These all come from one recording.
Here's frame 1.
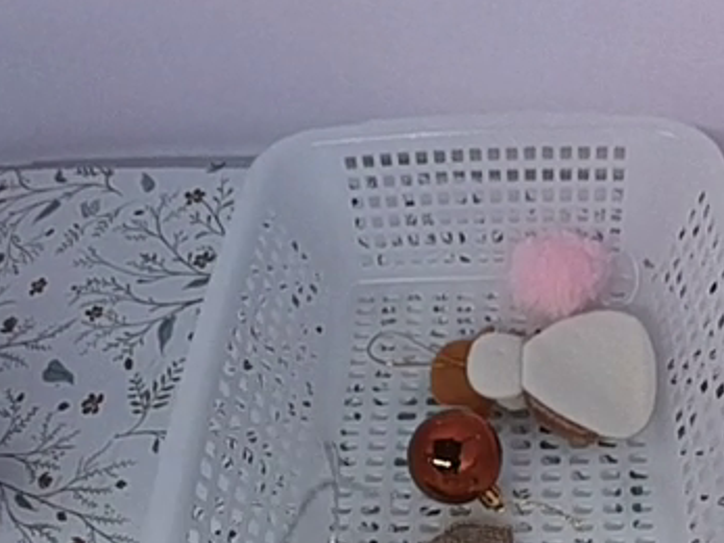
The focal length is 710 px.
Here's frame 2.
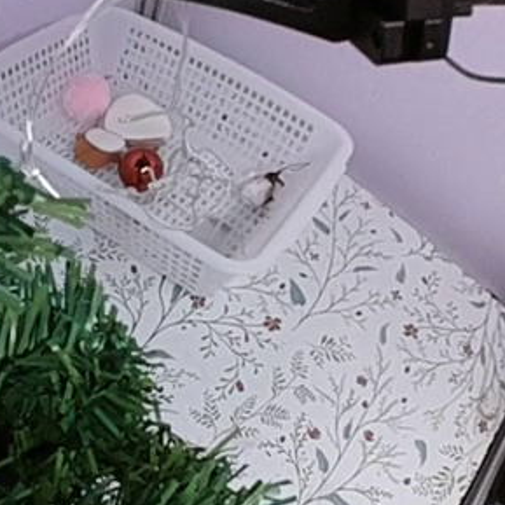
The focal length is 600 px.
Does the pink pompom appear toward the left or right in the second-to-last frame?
right
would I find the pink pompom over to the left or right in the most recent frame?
left
